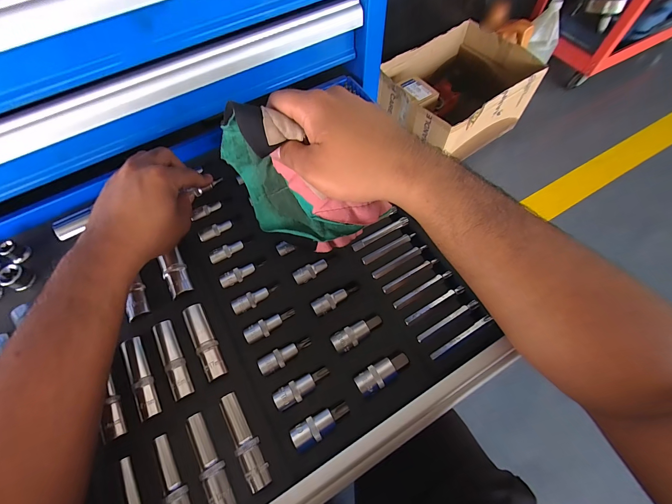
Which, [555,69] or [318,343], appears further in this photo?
[555,69]

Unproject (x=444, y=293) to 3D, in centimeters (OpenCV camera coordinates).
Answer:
(11.1, 4.2, 31.2)

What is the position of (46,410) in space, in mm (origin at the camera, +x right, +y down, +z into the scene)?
(-192, 105, 202)

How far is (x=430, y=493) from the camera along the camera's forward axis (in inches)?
19.62

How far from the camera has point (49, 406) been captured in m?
0.204

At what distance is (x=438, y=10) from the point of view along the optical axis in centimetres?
100.1

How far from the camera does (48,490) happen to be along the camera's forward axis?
18.8 centimetres

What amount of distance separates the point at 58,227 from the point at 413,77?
1.091 meters

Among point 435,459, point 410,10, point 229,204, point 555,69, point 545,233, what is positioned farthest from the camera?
point 555,69

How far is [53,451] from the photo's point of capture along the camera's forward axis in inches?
7.75

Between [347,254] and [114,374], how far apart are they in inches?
9.83

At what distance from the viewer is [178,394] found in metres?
0.274

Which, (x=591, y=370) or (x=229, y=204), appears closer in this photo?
(x=591, y=370)

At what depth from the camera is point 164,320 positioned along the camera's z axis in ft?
1.006

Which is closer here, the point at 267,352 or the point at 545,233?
the point at 545,233

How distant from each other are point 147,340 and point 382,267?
245mm

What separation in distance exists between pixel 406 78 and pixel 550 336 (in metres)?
1.084

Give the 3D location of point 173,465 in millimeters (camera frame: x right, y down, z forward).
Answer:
(-134, 176, 251)

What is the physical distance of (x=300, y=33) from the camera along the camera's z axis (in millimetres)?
364

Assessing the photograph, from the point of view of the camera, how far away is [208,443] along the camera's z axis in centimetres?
25.8

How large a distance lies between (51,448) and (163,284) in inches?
6.16

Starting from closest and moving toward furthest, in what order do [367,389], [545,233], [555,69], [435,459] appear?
[545,233] < [367,389] < [435,459] < [555,69]

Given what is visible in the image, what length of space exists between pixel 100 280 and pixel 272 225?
0.150m
